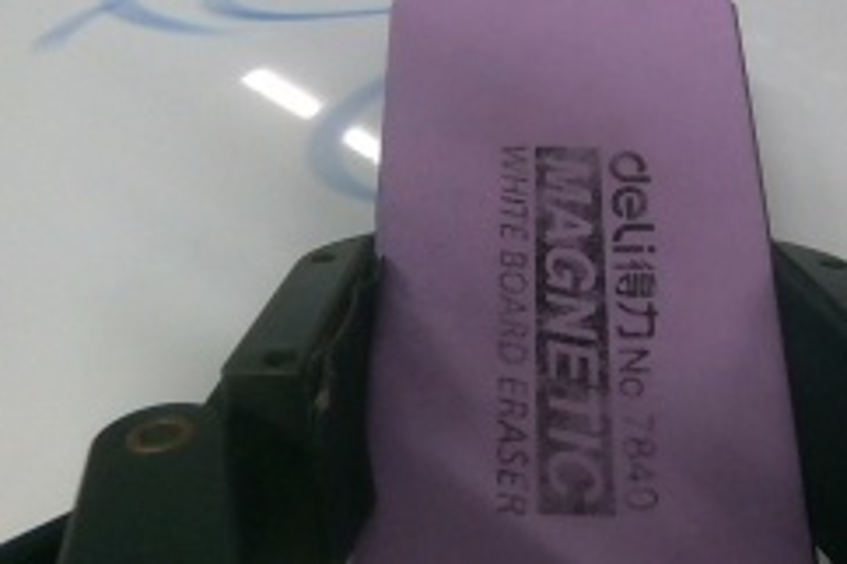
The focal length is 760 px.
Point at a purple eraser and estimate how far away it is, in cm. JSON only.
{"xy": [589, 544], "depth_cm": 7.9}
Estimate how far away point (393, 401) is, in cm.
8.6
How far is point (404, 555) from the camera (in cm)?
8.0
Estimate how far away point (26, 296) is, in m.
0.12
